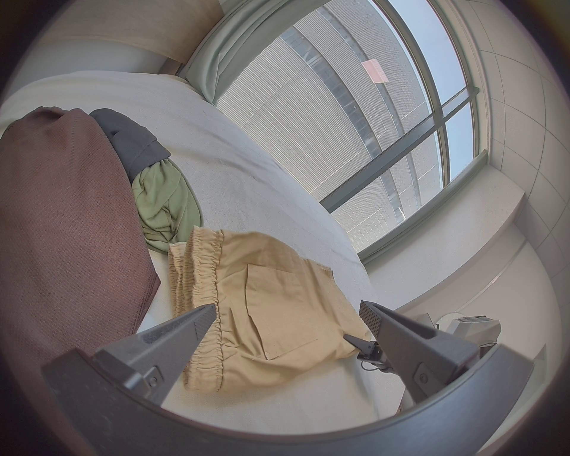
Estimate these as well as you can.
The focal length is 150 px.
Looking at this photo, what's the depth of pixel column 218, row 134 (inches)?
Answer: 18 in
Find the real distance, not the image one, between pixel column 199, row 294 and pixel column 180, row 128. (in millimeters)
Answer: 422 mm
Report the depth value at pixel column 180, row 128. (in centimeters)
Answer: 30 cm
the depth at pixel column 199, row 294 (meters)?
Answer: 0.11 m
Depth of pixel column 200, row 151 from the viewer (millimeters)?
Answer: 324 mm
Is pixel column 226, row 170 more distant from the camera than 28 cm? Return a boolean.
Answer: true
